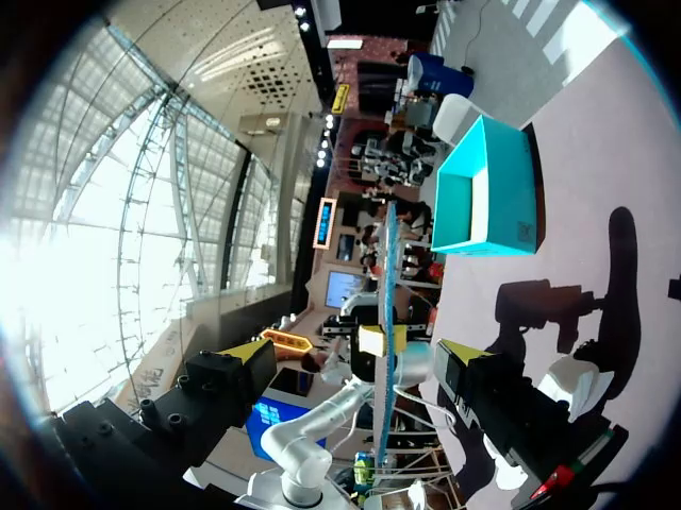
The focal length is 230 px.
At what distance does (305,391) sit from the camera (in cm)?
359.5

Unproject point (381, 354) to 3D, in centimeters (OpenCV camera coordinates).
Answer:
(2.3, 8.2, 18.6)

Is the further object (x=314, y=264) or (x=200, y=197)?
(x=314, y=264)

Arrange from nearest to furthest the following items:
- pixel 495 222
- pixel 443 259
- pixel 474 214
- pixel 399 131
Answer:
pixel 495 222, pixel 474 214, pixel 443 259, pixel 399 131

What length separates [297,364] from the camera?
443.3 centimetres

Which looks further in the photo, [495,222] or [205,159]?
[205,159]

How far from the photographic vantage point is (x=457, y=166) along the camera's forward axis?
642 millimetres

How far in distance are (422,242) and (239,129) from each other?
18.924ft

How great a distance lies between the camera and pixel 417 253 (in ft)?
9.485

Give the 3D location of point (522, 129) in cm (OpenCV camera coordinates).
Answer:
(42.1, -33.3, 36.9)

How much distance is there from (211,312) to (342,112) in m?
6.130

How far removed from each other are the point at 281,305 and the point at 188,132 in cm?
590.5

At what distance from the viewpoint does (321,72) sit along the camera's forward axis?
432.2 cm

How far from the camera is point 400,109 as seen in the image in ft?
14.106

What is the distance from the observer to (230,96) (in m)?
3.927

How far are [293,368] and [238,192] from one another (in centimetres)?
467.6

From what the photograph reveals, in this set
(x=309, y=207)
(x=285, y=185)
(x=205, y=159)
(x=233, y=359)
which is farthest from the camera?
(x=309, y=207)

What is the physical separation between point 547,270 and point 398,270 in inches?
91.41

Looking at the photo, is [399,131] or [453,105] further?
[399,131]

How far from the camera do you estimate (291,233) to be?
273.01 inches

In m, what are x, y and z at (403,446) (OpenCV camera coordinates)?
(0.503, 1.933, 1.702)

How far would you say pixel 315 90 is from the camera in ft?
15.815

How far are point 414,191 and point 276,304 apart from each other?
533.5 cm
